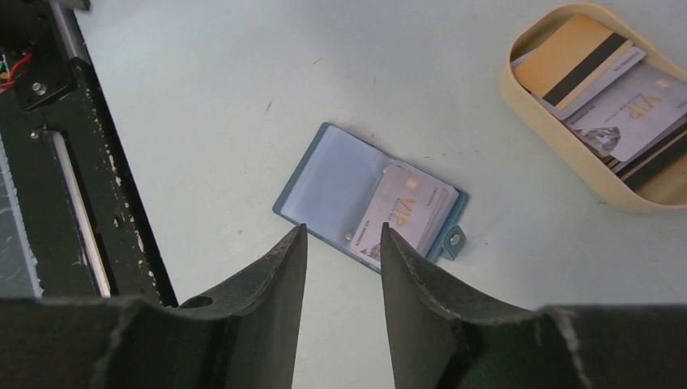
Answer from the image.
Input: How much further along its pointing direction must the tool tip go to reach the level of the white credit card at column 404, row 203? Use a full sentence.
Output: Looking down the gripper's axis, the fingertips are behind the white credit card at column 404, row 203 by 111 mm.
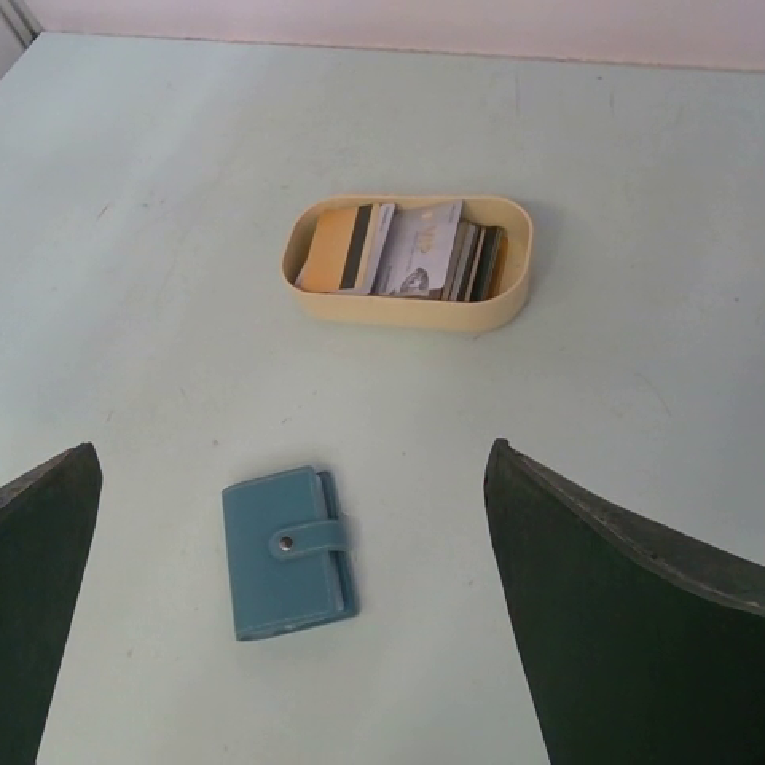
Input: How much further along its pointing direction must the tool tip go to reach the level of the teal-blue card holder at column 294, row 593? Use a full sentence.
Output: Looking down the gripper's axis, the fingertips are behind the teal-blue card holder at column 294, row 593 by 88 mm.
